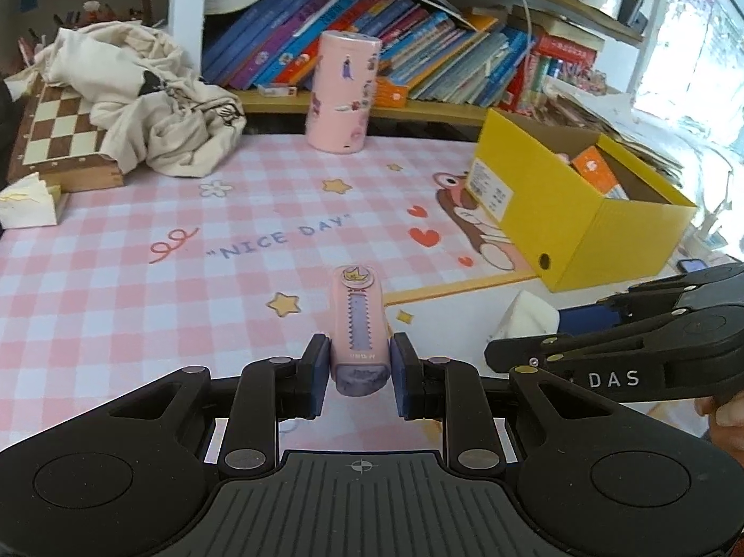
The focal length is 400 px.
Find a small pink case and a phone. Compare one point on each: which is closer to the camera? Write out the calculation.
Small pink case: pixel (360, 368), depth ≈ 13.8 cm
Phone: pixel (686, 264), depth ≈ 48.7 cm
Comparison: 13.8 < 48.7
Closer: small pink case
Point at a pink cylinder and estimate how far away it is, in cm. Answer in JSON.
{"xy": [349, 58], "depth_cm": 46.5}
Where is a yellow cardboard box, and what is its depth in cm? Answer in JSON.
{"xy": [580, 238], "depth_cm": 34.3}
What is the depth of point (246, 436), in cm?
6.7
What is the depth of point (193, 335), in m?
0.268
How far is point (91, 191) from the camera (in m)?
0.378
